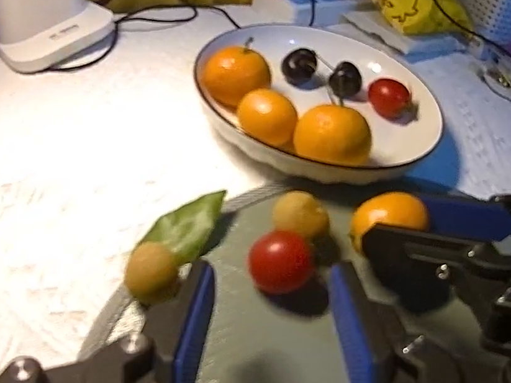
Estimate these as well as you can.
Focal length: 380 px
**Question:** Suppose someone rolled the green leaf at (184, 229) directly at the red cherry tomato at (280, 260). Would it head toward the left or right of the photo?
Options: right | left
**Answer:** right

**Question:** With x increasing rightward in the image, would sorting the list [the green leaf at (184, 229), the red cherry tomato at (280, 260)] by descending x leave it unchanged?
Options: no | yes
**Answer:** no

